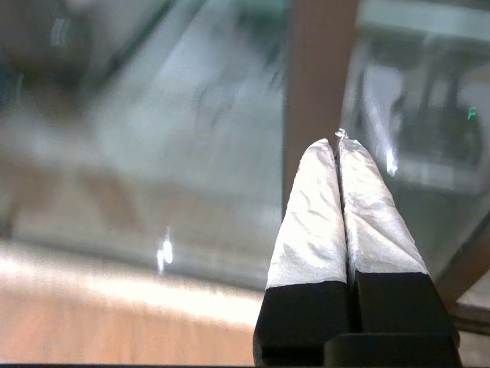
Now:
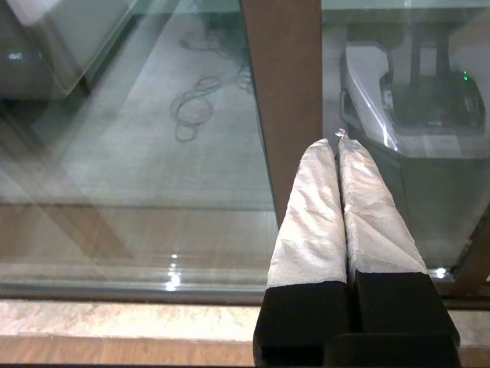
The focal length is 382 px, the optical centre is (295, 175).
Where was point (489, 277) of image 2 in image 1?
[459, 299]
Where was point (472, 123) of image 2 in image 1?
[469, 158]
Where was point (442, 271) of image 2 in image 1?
hidden
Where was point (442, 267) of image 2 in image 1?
hidden
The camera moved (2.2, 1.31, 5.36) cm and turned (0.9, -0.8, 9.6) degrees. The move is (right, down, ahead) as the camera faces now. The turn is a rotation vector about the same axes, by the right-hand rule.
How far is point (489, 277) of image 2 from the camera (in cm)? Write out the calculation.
Match in image 1: (459, 299)
Lens distortion: small
With the camera's turn undone = (459, 299) rotated by (-0.9, 0.8, -9.6) degrees = (485, 277)
Disparity in x = 485 - 489 = -4 px, too small to triangulate
Depth: about 109.6 cm
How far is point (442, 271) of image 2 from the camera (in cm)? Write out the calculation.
Match in image 1: hidden, so can't triangulate
Depth: about 108.7 cm
